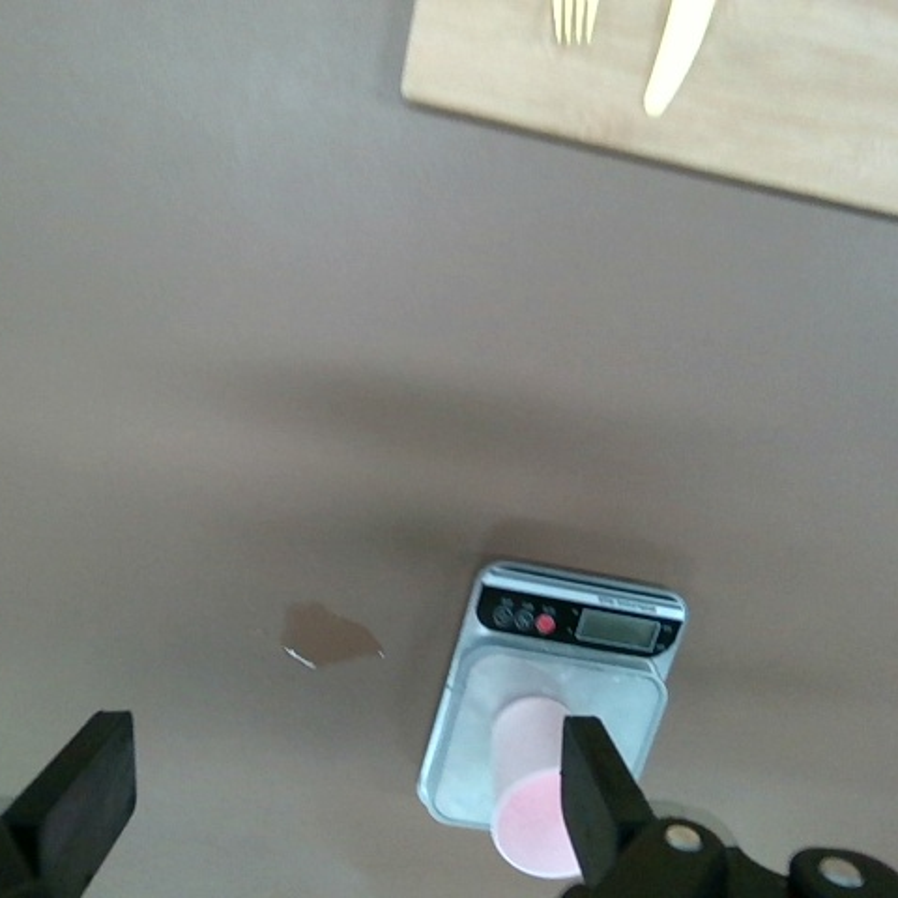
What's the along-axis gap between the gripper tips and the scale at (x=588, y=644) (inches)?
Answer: 12.3 in
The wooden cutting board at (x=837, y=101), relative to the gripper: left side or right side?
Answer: right
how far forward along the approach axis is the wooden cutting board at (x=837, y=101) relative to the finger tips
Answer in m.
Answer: 0.250 m
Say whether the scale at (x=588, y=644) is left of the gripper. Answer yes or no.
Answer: no
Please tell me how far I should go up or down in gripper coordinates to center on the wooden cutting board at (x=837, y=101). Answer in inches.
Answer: up: 9.3 in
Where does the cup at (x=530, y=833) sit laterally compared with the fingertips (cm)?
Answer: right: 8.6 cm
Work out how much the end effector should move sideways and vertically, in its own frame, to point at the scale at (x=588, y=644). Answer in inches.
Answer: right: 5.4 in, then down: 3.5 in
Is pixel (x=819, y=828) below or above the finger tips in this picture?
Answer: below
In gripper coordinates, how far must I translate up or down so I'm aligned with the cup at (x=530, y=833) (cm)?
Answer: down: 17.5 cm
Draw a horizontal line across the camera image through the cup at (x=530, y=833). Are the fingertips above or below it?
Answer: above
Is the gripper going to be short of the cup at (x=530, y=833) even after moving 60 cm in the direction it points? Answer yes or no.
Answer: no
